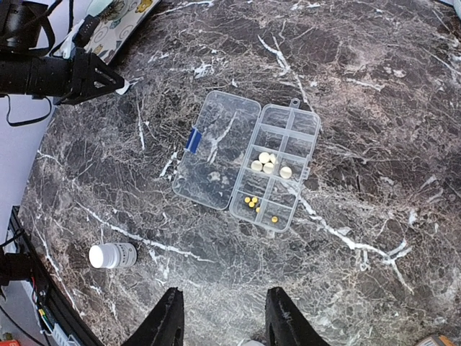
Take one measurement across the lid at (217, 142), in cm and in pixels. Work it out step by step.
Real span ≈ 14.0 cm
Opposite edges: (197, 202), (234, 95)
Span in pixels = √((234 − 197)² + (202 − 95)²) = 113 px
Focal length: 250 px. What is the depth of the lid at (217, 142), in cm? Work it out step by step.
Distance from the camera = focal length × real span ÷ span in pixels = 250 × 14.0 ÷ 113 = 31.0 cm
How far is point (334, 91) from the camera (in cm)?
25.3
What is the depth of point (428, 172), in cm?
19.5
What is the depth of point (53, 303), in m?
0.372
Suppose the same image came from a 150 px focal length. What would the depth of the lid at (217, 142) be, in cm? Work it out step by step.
Distance from the camera = focal length × real span ÷ span in pixels = 150 × 14.0 ÷ 113 = 18.6 cm
